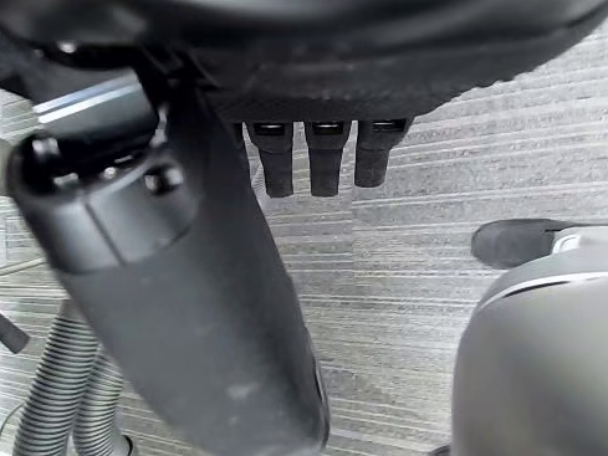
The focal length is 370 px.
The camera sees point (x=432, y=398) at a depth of 59.1 centimetres.
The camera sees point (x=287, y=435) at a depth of 8.4 centimetres.
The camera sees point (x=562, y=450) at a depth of 13.7 centimetres.
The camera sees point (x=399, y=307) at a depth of 60.6 centimetres.
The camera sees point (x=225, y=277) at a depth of 6.0 centimetres.
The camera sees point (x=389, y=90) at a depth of 6.1 centimetres.
